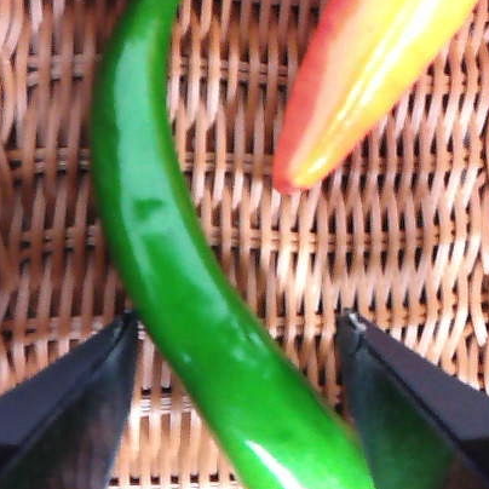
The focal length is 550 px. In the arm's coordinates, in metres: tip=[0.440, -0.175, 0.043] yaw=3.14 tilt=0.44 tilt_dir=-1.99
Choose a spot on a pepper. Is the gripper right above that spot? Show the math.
Pepper: at (176, 277)
Spot straight below the gripper: (228, 319)
Error right in the picture ≈ -0.016 m
Error up in the picture ≈ 0.014 m
Picture right, in the arm's axes = (cos(yaw), sin(yaw)) = (cos(3.14), sin(3.14)) = (-1.000, 0.002)
Picture up, in the arm's axes = (-sin(yaw), cos(yaw)) = (-0.002, -1.000)
Move = error right * picture right + error up * picture up = -0.016 * (-1.000, 0.002) + 0.014 * (-0.002, -1.000) = (0.016, -0.014) m
New position = tip + move = (0.440, -0.175) + (0.016, -0.014) = (0.456, -0.189) m
Length of the move = sqrt(0.016^2 + (-0.014)^2) = 0.021 m
Lined up (within 0.02 m)? 0.021 >= 0.02, so no
